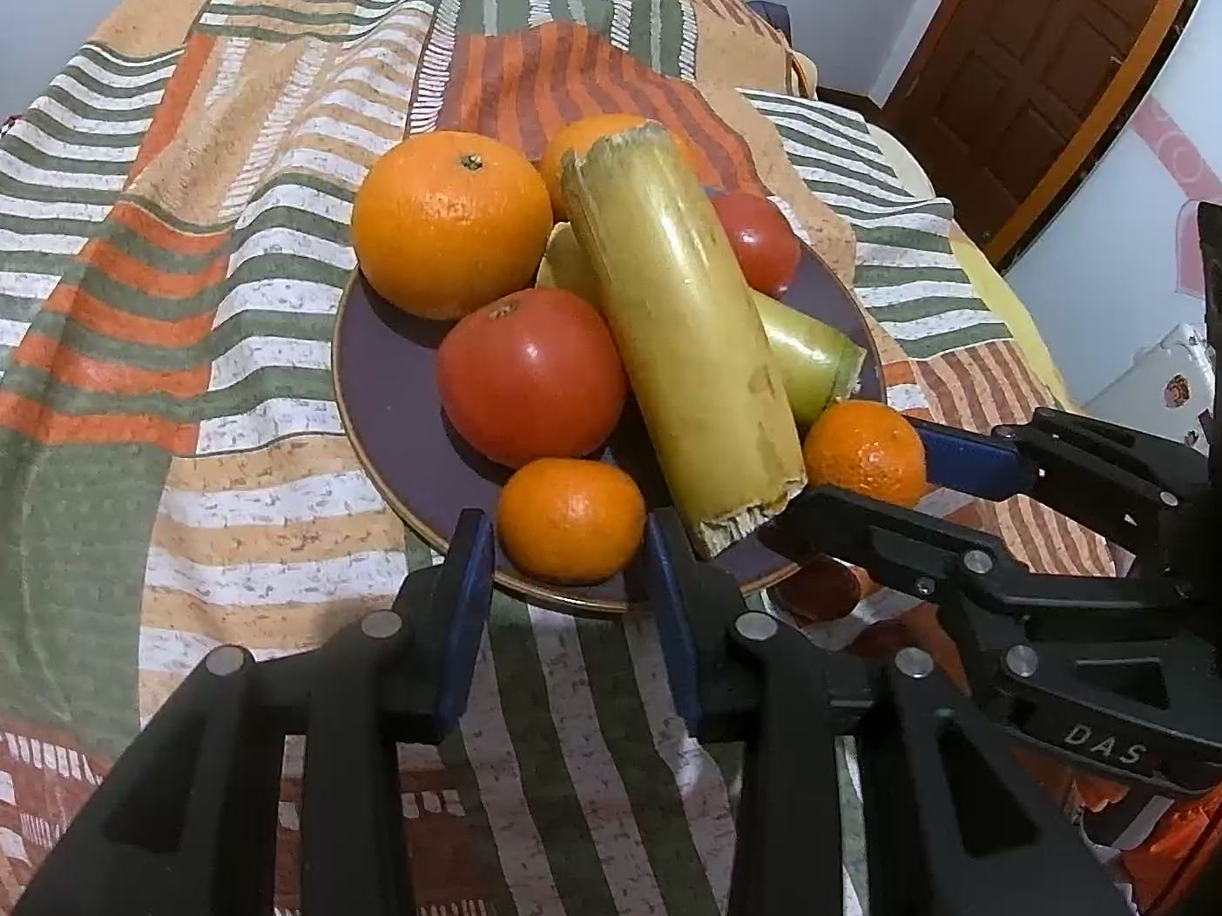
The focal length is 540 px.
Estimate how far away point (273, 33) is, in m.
0.272
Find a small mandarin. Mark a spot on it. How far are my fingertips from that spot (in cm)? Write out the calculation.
Where the fingertips would meet: at (572, 527), depth ≈ 13.1 cm
Small mandarin: at (571, 498), depth ≈ 11.6 cm
Forward = object depth - fingertip depth = 11.6 - 13.1 = -1.5 cm
Right of the fingertips ≈ 0.0 cm
Down from the fingertips ≈ -1.0 cm
Straight-line distance = √(forward² + right² + down²) = √((-1.5)² + 0.0² + (-1.0)²) = 1.8 cm
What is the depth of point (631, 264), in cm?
12.6
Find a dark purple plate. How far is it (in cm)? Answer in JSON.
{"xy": [388, 383], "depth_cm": 15.6}
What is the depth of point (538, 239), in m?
0.163
